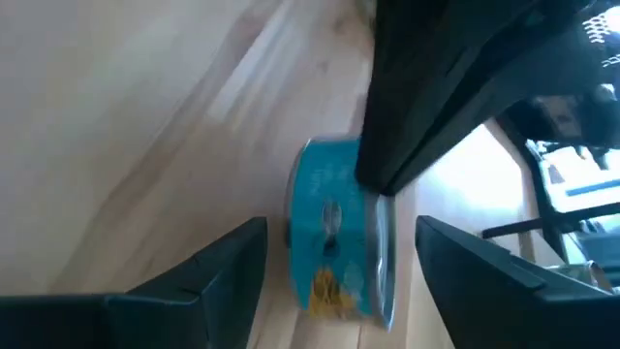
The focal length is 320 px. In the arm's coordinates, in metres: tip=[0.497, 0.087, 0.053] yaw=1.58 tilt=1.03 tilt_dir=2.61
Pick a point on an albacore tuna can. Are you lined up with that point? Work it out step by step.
Albacore tuna can: pixel (341, 216)
Spot straight below the gripper: (346, 228)
Offset right in the image ≈ -0.004 m
Offset up in the image ≈ 0.002 m
Image right, in the arm's axes = (cos(yaw), sin(yaw)) = (cos(1.58), sin(1.58)) = (-0.009, 1.000)
Image up, in the arm's axes = (-sin(yaw), cos(yaw)) = (-1.000, -0.009)
Move = offset right · image right + offset up · image up = -0.004 · (-0.009, 1.000) + 0.002 · (-1.000, -0.009) = (-0.002, -0.004) m
Target = tip + move = (0.497, 0.087) + (-0.002, -0.004) = (0.495, 0.083) m
Distance to move = √((-0.002)² + (-0.004)²) = 0.004 m
Lined up (within 0.02 m)? 0.004 < 0.02, so yes
